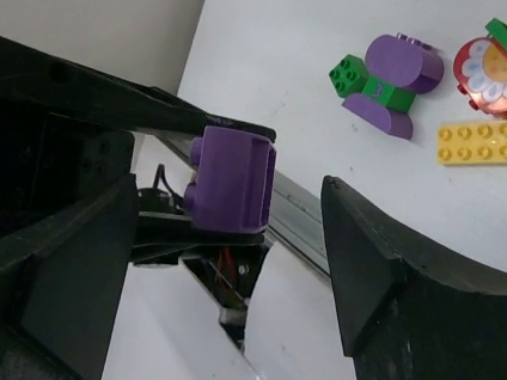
Query: Is the small green brick located at (398, 99) positioned on the left of my jaws? Yes or no?
Result: no
Query: From the camera's view, does the purple brick located at (404, 61) sit left or right of the gripper?
Result: right
